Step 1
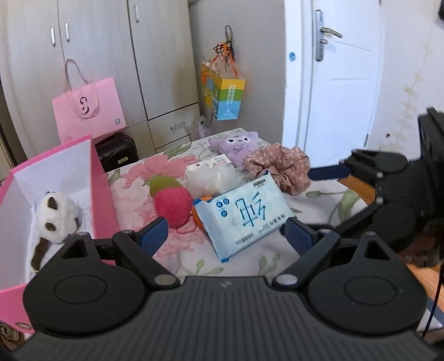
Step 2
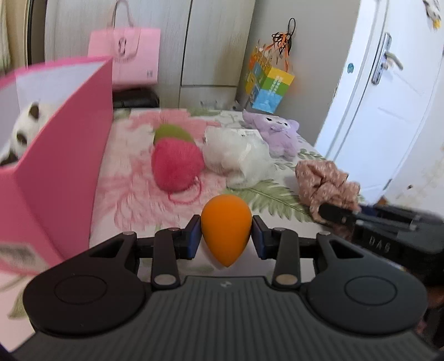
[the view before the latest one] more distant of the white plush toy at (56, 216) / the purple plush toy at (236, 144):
purple plush toy
